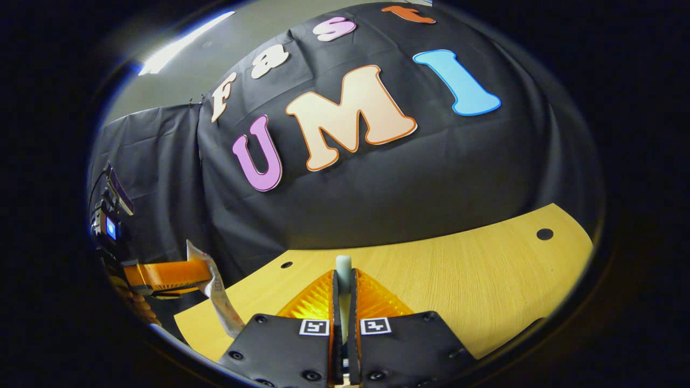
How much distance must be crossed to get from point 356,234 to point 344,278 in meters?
0.488

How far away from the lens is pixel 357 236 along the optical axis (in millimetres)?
602

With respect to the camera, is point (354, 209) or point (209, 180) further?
point (209, 180)

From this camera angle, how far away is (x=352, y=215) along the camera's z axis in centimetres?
58.8

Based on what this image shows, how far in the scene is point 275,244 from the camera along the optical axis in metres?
0.777

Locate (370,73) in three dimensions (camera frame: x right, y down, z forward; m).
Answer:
(0.082, -0.469, 0.420)

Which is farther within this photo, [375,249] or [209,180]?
[209,180]

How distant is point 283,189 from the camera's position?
671 mm

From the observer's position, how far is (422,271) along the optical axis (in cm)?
32.8

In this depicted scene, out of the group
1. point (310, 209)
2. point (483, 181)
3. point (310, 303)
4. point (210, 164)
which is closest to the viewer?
point (310, 303)

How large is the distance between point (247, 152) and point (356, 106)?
0.529m

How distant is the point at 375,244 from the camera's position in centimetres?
58.0

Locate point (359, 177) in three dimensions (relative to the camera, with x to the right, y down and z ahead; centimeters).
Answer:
(4.5, -7.5, 54.0)

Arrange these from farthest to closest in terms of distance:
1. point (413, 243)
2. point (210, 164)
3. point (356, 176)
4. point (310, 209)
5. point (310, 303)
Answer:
point (210, 164) > point (310, 209) > point (356, 176) > point (413, 243) > point (310, 303)

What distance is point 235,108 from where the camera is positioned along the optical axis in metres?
0.664

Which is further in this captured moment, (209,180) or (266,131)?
(209,180)

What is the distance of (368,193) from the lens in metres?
0.540

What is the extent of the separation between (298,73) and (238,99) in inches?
16.30

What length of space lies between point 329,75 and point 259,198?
66.4cm

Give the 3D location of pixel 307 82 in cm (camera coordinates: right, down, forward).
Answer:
(-14.4, -49.8, 49.9)

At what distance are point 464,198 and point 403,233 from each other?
0.233 meters

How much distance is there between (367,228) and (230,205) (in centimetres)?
78.4

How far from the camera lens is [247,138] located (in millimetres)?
660
